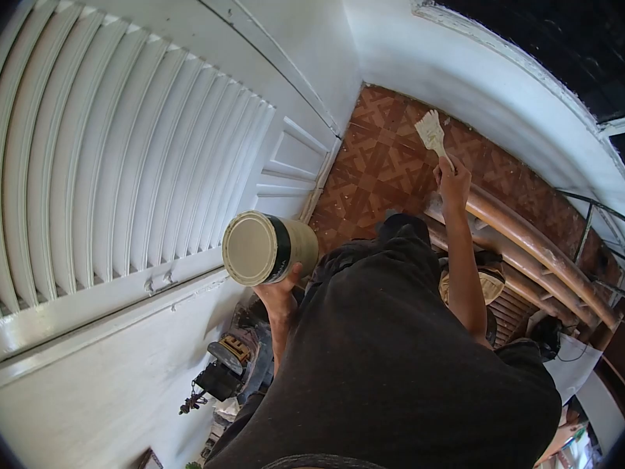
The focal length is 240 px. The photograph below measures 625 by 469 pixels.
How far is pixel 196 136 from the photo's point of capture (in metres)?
0.41

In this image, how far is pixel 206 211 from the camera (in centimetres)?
56.0

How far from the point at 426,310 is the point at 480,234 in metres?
0.71

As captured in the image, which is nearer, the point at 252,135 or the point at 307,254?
the point at 307,254

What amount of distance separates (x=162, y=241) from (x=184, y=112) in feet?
0.90

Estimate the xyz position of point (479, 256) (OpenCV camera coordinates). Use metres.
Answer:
(0.689, 0.090, 0.815)

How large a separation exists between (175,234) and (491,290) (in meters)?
1.09

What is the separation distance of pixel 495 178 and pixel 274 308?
1.44m

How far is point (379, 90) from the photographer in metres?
1.23

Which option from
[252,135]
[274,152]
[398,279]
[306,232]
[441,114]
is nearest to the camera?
[398,279]

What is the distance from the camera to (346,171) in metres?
1.37

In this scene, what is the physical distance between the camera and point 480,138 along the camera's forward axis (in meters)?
1.12

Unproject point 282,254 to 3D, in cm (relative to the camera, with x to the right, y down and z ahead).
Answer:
(-4.2, 2.7, 33.1)

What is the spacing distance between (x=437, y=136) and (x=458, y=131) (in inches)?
39.10

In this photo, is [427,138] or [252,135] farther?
[252,135]

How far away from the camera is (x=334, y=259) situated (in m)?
0.56

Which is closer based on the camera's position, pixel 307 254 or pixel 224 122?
pixel 307 254

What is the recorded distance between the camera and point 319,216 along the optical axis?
145.5 cm

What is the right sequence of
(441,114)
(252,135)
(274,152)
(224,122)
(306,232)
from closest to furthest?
(306,232) → (224,122) → (252,135) → (274,152) → (441,114)

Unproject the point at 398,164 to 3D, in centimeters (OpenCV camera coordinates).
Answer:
(49.6, -40.6, 128.8)

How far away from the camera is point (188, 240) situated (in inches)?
21.21

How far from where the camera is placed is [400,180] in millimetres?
1298

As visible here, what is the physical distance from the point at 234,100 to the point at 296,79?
0.897ft
